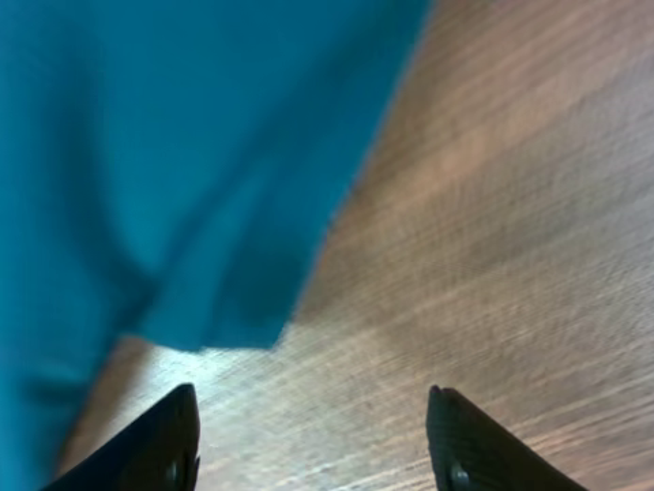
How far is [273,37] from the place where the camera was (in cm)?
12.9

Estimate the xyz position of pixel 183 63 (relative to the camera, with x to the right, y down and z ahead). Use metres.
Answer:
(-0.045, -0.056, 0.136)

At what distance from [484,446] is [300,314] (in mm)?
77

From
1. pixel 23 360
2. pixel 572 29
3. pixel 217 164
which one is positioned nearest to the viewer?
pixel 572 29

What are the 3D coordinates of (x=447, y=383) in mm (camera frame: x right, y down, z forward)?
(35, 40, 129)

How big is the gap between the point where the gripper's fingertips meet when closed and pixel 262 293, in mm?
52

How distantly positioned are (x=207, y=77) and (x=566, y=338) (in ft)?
0.422

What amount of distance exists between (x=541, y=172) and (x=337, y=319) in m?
0.070

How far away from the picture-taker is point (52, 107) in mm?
147

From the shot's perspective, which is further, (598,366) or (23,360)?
(23,360)

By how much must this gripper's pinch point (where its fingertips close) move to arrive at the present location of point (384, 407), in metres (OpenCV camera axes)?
(0.019, 0.014, 0.038)

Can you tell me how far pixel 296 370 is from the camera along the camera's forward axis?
13.9cm

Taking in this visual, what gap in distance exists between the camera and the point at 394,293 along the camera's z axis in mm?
130

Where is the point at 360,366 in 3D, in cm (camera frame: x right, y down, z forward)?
(1.0, 3.6, 13.4)

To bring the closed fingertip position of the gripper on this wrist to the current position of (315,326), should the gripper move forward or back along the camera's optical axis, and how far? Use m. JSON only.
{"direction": "forward", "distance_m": 0.041}

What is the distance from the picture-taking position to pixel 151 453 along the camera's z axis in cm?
6.7

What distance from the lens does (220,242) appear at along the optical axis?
0.140 metres

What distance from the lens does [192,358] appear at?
146 millimetres

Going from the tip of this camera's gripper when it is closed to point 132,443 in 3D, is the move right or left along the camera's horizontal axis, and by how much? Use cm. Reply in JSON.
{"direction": "left", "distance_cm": 2.8}

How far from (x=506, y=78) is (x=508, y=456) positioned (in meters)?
0.095

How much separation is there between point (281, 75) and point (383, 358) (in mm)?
89

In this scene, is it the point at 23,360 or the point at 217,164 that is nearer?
the point at 217,164

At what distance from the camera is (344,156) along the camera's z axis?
0.424 ft

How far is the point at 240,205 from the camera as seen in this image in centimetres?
13.7

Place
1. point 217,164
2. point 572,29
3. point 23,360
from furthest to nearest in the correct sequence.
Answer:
point 23,360
point 217,164
point 572,29

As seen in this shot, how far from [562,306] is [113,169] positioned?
144mm
